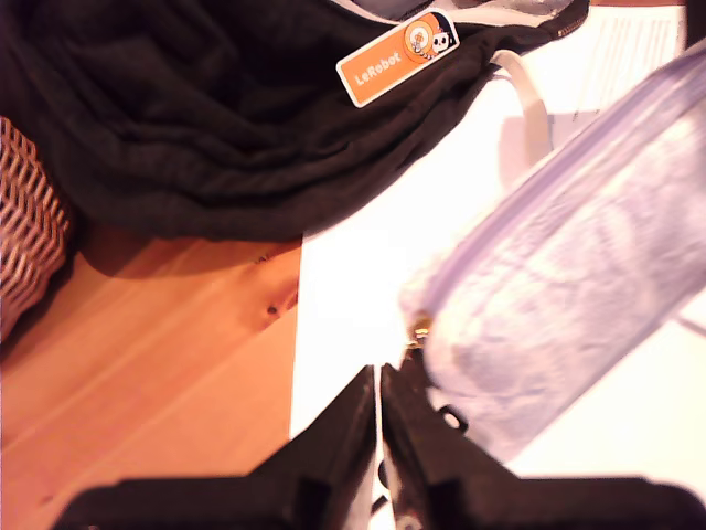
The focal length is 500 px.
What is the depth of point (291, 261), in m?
0.31
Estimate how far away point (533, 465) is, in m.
0.21
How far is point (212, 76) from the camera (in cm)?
31.6
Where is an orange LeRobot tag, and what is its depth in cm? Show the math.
Location: (397, 56)
Edges: (345, 87), (451, 21)
Apparent size = sqrt((451 - 345)^2 + (87 - 21)^2) = 125 px
True size ≈ 10.0 cm
Distance from the camera = focal length * true size / apparent size = 500 * 10.0 / 125 = 40.0 cm
